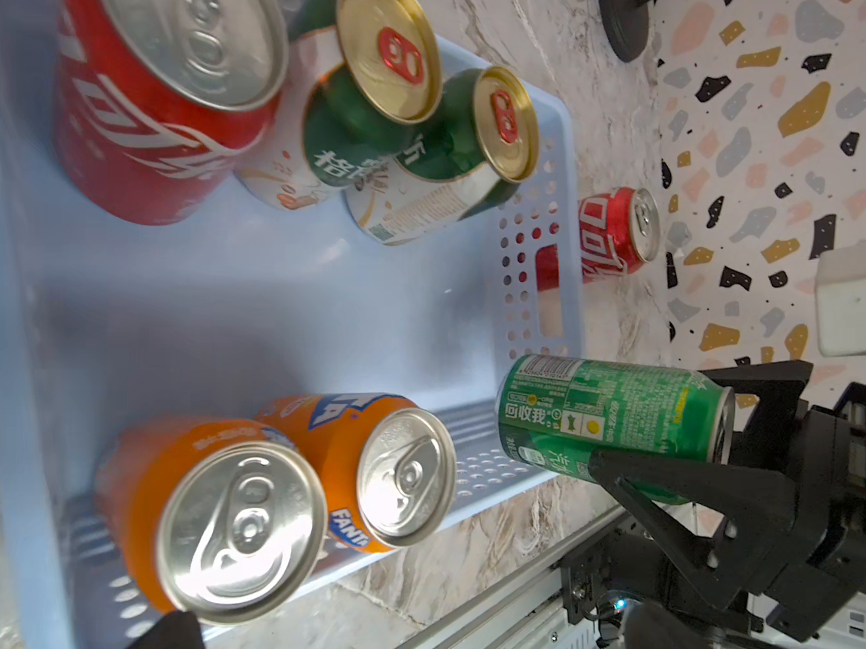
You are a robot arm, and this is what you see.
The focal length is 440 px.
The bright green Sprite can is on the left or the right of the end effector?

Right.

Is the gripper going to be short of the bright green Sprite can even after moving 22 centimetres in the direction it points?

No.

